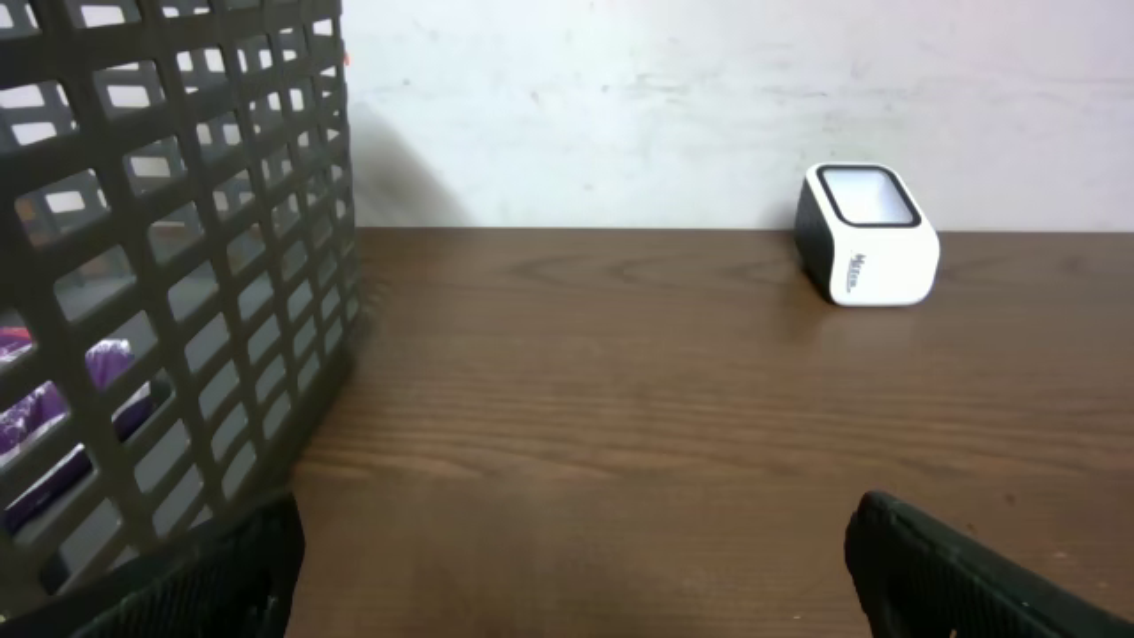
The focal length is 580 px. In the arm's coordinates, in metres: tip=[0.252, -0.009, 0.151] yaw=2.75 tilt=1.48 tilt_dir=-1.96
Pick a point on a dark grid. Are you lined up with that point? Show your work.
Dark grid: pixel (277, 171)
Going straight down, the gripper lands: below the picture
Gap right in the picture ≈ -0.134 m
Gap up in the picture ≈ 0.193 m
Picture right, in the arm's axes = (cos(yaw), sin(yaw)) = (cos(2.75), sin(2.75)) = (-0.924, 0.382)
Picture up, in the arm's axes = (-sin(yaw), cos(yaw)) = (-0.382, -0.924)
Move = gap right * picture right + gap up * picture up = -0.134 * (-0.924, 0.382) + 0.193 * (-0.382, -0.924) = (0.050, -0.230) m
Goal = tip + move = (0.252, -0.009) + (0.050, -0.230) = (0.302, -0.239) m
Length of the move = sqrt(0.050^2 + (-0.230)^2) = 0.235 m
Lined up (within 0.02 m)? 0.235 >= 0.02, so no
